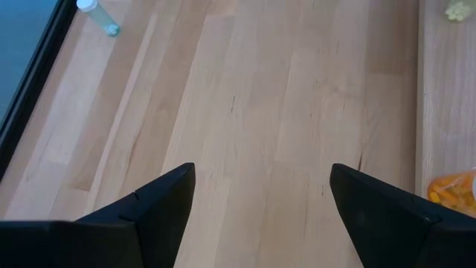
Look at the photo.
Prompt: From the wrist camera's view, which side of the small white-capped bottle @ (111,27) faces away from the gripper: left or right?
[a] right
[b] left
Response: [b] left

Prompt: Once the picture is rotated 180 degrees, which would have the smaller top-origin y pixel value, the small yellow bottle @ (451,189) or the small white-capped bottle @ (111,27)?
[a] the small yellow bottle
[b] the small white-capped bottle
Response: [a] the small yellow bottle

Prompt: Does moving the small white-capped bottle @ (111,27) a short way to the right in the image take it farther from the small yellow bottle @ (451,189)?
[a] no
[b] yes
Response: [a] no

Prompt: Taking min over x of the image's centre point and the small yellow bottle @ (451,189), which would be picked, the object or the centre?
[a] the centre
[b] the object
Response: [a] the centre

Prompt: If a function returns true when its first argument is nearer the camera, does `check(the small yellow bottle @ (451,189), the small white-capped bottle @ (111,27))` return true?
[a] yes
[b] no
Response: [a] yes

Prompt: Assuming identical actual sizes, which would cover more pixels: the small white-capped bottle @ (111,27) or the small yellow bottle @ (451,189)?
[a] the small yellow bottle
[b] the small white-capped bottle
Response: [a] the small yellow bottle

